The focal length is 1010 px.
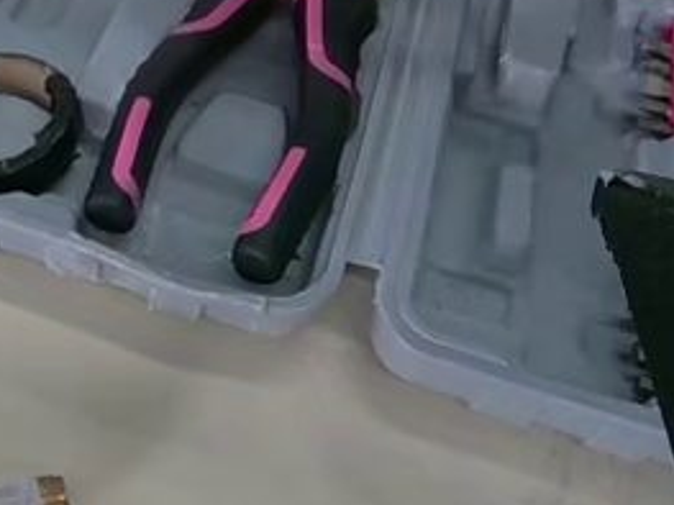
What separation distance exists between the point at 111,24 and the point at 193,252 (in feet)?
0.24

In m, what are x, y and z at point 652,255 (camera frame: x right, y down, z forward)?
(0.029, 0.000, 0.099)

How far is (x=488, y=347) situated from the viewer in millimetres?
240

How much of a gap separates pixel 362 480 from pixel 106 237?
8.1 centimetres

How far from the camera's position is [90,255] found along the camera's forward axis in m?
0.22

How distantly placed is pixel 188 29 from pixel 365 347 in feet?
0.31

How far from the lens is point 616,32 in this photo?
308 mm

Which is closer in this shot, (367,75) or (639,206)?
(639,206)

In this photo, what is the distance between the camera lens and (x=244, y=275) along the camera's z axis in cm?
23.4

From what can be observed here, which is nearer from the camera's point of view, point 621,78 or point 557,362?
point 557,362

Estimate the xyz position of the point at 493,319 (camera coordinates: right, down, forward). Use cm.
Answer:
(3.5, 1.5, 24.8)

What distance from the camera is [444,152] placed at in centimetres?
27.2

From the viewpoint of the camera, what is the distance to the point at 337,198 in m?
0.25

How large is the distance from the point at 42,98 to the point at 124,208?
0.04 meters

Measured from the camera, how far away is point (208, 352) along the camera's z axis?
24.1cm

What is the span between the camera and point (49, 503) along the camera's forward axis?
211 millimetres

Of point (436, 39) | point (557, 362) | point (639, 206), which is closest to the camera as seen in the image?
point (639, 206)

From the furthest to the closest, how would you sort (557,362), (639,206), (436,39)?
(436,39) > (557,362) > (639,206)

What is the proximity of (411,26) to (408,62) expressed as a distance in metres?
0.01

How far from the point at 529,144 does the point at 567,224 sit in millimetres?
25

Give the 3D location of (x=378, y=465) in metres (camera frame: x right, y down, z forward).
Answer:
(0.008, 0.047, 0.235)

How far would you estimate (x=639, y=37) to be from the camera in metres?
0.31
